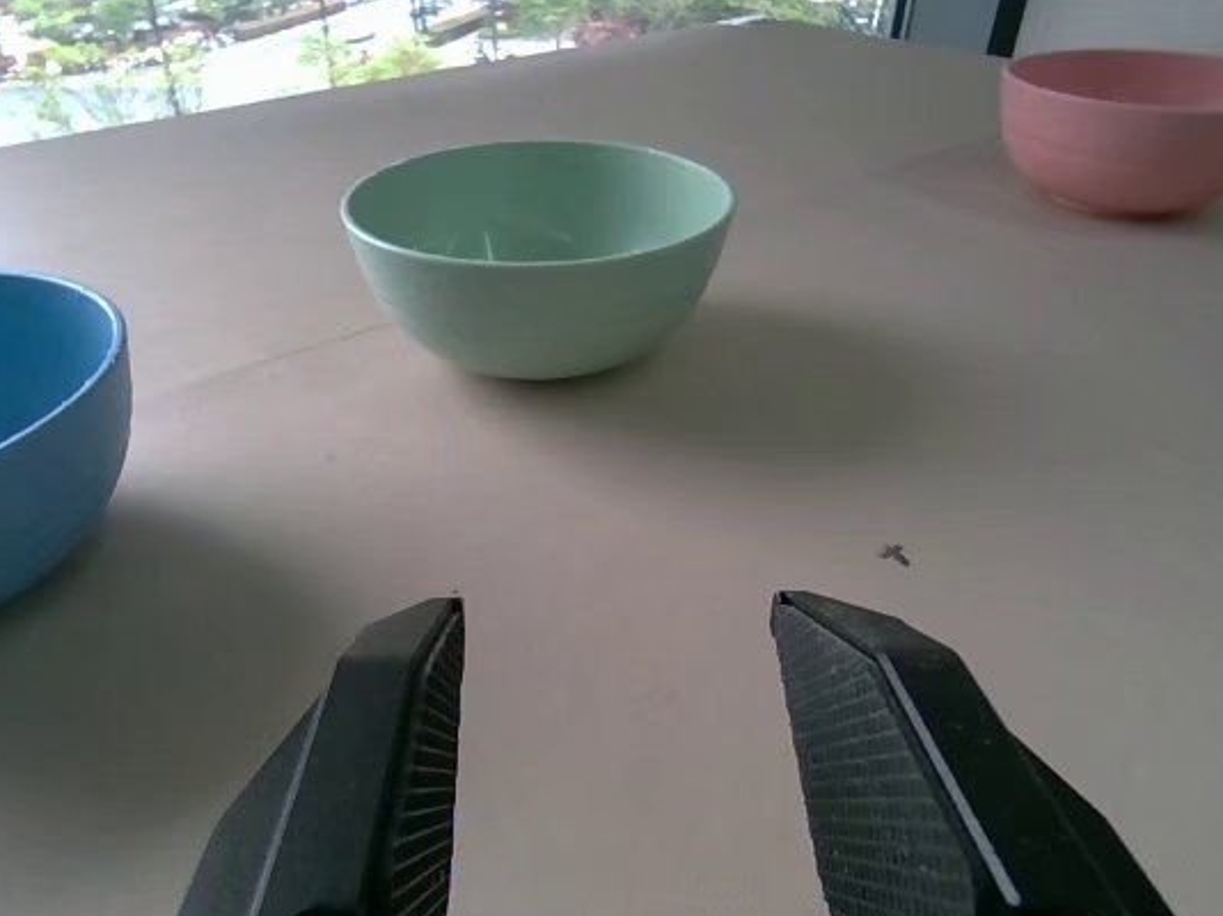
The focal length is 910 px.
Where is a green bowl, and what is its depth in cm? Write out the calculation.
Position in the image: (592, 285)
Edges: (358, 261), (715, 261)
Apparent size = 715 - 358 = 357 px
Actual size ≈ 11.7 cm
Depth = focal length · actual size / apparent size = 910 · 11.7 / 357 = 29.8 cm
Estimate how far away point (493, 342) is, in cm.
29.6
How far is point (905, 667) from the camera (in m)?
0.075
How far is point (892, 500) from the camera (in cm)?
26.8
